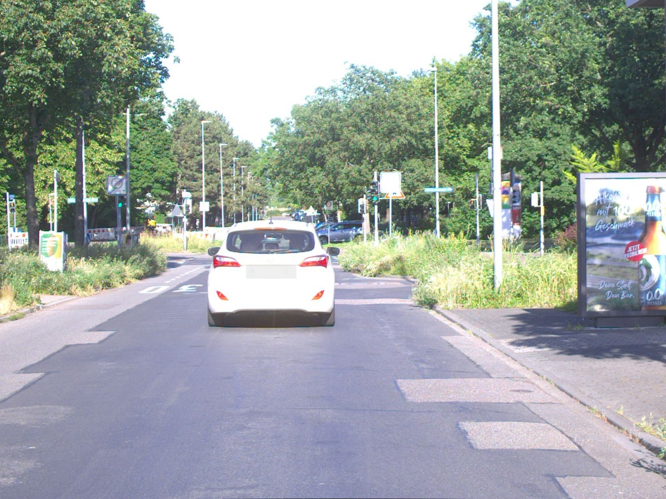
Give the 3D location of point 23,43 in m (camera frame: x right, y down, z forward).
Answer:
(-7.72, -5.12, 35.60)

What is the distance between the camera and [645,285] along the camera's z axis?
18.5 m

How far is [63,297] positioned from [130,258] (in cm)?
1253

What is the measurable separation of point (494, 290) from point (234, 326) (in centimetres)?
552

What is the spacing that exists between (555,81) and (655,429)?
50097mm

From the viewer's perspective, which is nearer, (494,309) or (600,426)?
(600,426)

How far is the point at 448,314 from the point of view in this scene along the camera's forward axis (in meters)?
22.9

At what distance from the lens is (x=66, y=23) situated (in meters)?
31.1

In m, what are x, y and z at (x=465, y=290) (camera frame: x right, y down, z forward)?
(2.23, 0.69, 24.00)

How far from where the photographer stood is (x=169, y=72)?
146ft

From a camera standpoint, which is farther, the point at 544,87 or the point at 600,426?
the point at 544,87

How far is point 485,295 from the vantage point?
23614 millimetres

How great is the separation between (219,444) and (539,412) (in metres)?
2.98

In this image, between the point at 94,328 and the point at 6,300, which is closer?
the point at 94,328

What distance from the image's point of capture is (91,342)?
1778cm

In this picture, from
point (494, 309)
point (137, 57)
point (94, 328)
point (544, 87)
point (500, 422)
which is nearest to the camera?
point (500, 422)

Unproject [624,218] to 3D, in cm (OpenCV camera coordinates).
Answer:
(379, -41, 1850)

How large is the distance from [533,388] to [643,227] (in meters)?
6.16

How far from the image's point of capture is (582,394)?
1251 centimetres

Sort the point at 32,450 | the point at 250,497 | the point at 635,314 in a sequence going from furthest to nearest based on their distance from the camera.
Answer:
1. the point at 635,314
2. the point at 32,450
3. the point at 250,497

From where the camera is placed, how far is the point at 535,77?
58.1 m

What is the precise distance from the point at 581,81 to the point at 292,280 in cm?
4115

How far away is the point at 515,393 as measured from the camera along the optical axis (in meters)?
12.7
